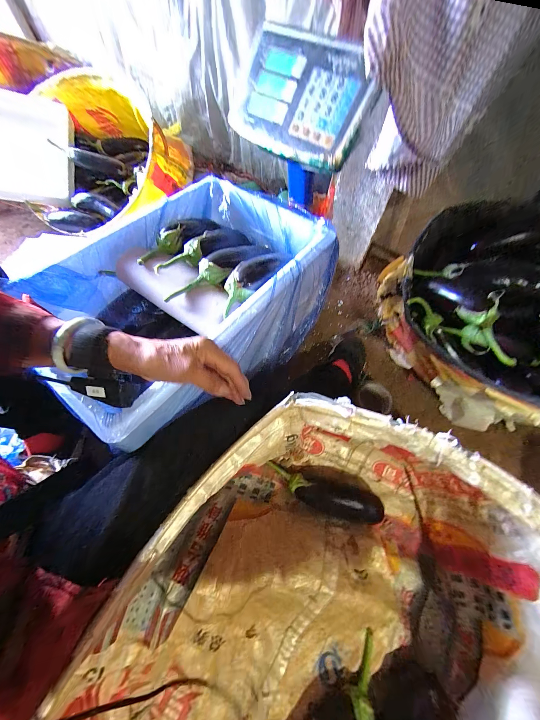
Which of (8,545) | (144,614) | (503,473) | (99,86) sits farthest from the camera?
(99,86)

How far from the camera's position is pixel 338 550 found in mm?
485

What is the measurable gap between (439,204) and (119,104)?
1.12 metres

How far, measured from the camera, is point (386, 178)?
0.64m

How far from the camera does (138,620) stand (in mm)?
387

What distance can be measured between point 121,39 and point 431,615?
1736 millimetres

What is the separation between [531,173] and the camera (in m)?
0.63

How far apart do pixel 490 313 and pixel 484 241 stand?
30.9 cm

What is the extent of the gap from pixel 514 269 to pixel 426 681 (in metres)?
0.87

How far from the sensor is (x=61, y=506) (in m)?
0.28

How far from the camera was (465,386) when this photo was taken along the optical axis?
0.56 meters

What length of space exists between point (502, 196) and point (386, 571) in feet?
3.14

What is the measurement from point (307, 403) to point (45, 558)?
0.32 metres

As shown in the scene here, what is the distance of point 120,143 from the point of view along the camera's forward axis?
0.98m

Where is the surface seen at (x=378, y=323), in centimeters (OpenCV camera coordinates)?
(33.2, -11.3, 78.0)

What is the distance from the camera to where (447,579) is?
0.46 meters

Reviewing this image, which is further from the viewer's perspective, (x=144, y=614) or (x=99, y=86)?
(x=99, y=86)

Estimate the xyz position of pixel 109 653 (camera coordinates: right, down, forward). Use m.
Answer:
(-0.225, 0.413, 0.358)

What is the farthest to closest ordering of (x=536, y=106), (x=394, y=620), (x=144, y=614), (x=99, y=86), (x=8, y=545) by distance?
(x=99, y=86) → (x=536, y=106) → (x=394, y=620) → (x=144, y=614) → (x=8, y=545)

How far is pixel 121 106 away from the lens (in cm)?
88.9

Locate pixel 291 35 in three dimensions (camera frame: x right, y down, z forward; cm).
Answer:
(3.1, -47.4, 37.2)

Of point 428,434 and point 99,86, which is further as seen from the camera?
point 99,86

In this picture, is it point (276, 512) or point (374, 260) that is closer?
point (276, 512)
